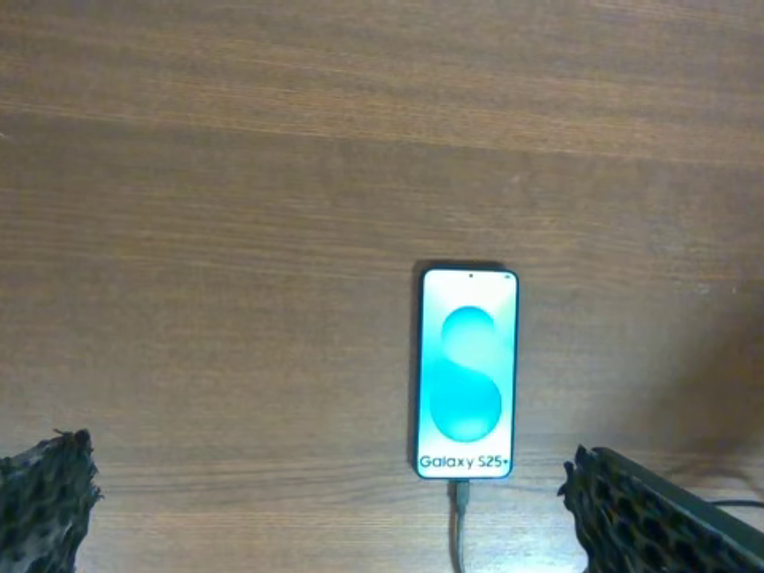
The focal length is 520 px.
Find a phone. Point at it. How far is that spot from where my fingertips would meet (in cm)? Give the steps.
Where the fingertips would meet: at (337, 471), depth ≈ 9.5 cm
Phone: at (470, 296), depth ≈ 39.0 cm
Ahead = object depth - fingertip depth = 39.0 - 9.5 = 29.5 cm
Right of the fingertips ≈ 9.7 cm
Down from the fingertips ≈ -2.7 cm
Distance = sqrt(ahead^2 + right^2 + down^2) = sqrt(29.5^2 + 9.7^2 + (-2.7)^2) = 31.2 cm
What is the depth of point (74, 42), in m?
0.369
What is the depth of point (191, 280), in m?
0.377
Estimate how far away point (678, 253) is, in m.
0.421
